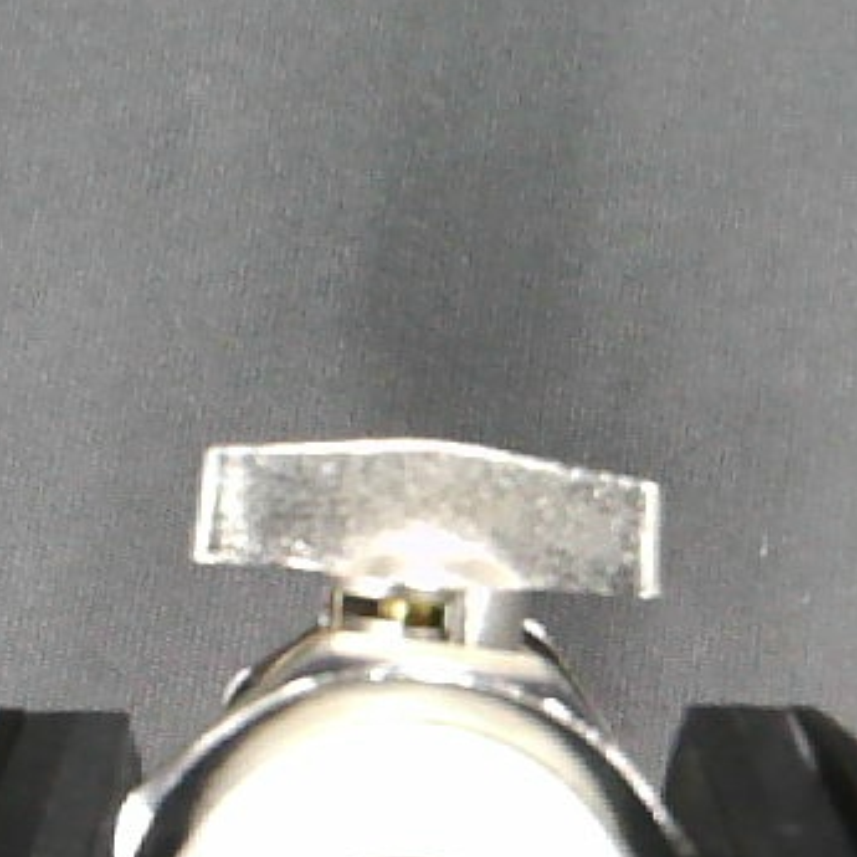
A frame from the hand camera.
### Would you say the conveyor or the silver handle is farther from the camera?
The conveyor

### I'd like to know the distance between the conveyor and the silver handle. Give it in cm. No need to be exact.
24 cm

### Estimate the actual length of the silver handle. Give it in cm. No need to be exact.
4 cm

